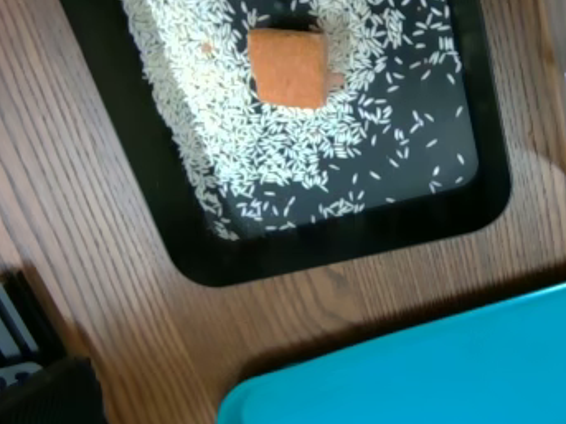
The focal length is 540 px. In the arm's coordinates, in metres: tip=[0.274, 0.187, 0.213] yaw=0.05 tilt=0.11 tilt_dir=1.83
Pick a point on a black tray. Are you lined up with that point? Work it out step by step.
Black tray: at (446, 213)
Going straight down, the gripper lands at: (362, 123)
Gap right in the picture ≈ 0.048 m
Gap up in the picture ≈ -0.047 m
Picture right, in the arm's axes = (cos(yaw), sin(yaw)) = (cos(0.05), sin(0.05)) = (0.999, 0.050)
Picture up, in the arm's axes = (-sin(yaw), cos(yaw)) = (-0.050, 0.999)
Move = gap right × picture right + gap up × picture up = 0.048 × (0.999, 0.050) + (-0.047) × (-0.050, 0.999) = (0.050, -0.045) m
Goal = tip + move = (0.274, 0.187) + (0.050, -0.045) = (0.324, 0.142) m
Distance to move = √(0.050² + (-0.045)²) = 0.067 m
Lined up (within 0.02 m)? 0.067 ≥ 0.02, so no
